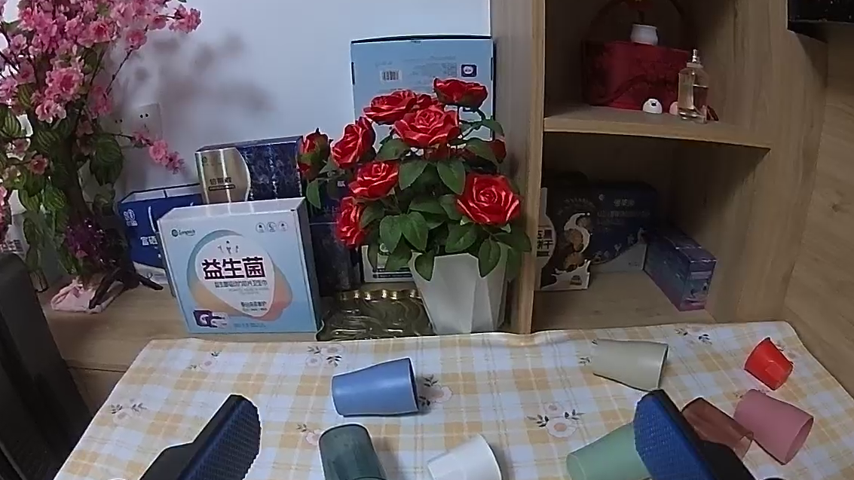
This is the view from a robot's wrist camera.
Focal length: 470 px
Would the boxed product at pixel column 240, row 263 mostly fit inside a crop of the image's right half? Answer: no
If a pan meant to centre the boxed product went the wrong way, which edge of the view would the boxed product drift toward, left or right? Answer: left
Suppose the lens is sharp at the distance of the boxed product. Is the white cup at pixel column 461, row 471 blurry from being in front of the focus or behind the focus? Answer: in front of the focus
Would the white vase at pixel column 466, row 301 take up more of the picture if it were relocated to the white cup at pixel column 461, row 471's position? Answer: yes
If a printer prints this photo starting from its top edge, which of the white cup at pixel column 461, row 471 or the boxed product gets printed first? Answer: the boxed product
